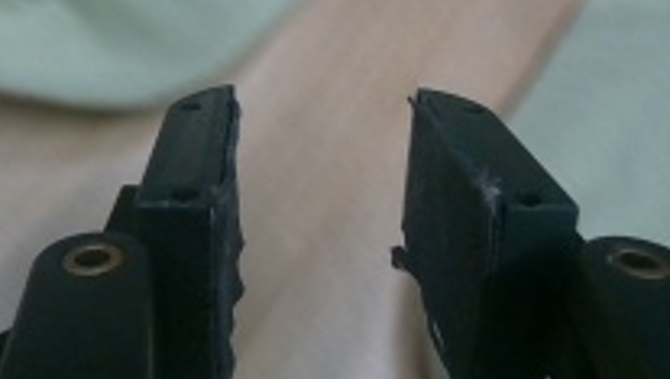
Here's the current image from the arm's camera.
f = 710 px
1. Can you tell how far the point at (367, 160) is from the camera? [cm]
16.5 centimetres.
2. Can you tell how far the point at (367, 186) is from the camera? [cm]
16.3 centimetres.
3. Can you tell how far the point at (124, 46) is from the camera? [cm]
15.9 centimetres.
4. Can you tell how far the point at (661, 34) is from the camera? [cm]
19.8 centimetres.
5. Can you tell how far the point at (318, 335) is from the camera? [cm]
14.9 centimetres.
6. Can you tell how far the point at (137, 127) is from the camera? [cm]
15.4 centimetres.
